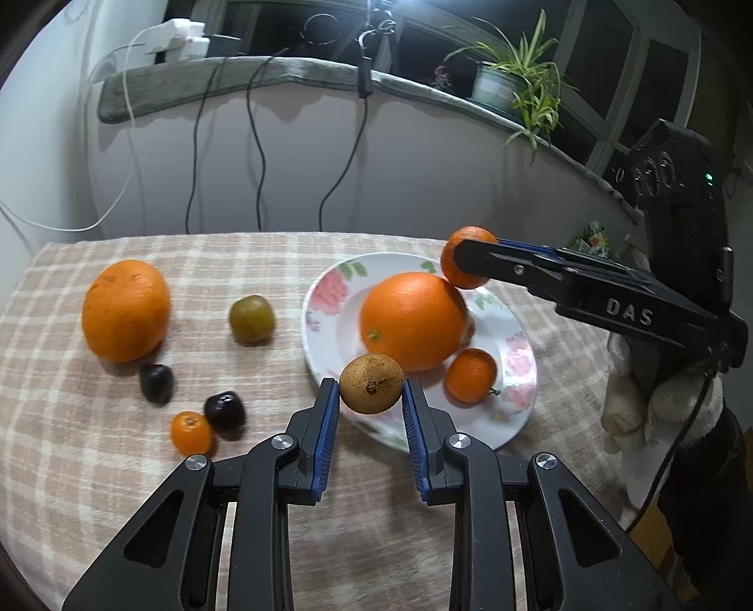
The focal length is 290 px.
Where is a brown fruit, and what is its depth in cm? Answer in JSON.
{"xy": [372, 380], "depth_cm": 11.3}
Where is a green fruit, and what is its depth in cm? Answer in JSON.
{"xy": [252, 315], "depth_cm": 17.8}
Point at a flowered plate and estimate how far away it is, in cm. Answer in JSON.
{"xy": [330, 336], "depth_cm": 18.4}
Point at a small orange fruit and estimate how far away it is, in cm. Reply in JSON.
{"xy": [471, 374], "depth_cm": 17.3}
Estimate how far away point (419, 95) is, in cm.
35.2
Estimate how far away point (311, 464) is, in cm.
7.2
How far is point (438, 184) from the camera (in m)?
0.494
